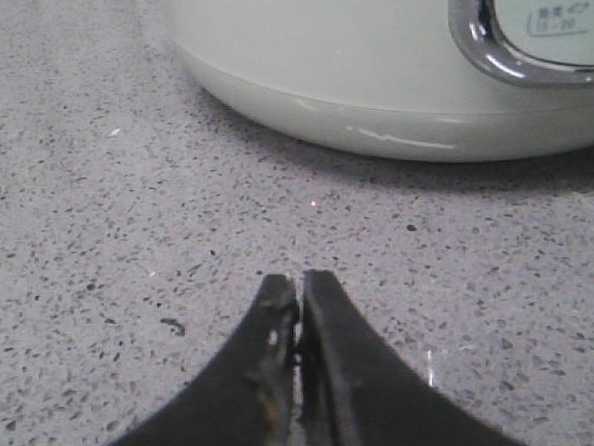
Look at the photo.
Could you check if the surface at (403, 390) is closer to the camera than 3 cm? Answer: No.
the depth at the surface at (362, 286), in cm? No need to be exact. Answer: 19 cm.
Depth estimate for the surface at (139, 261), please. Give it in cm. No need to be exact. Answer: 21 cm.
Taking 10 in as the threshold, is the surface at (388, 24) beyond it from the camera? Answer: No.
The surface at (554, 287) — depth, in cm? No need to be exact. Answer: 19 cm.
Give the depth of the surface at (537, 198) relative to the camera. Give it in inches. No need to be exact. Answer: 9 in.
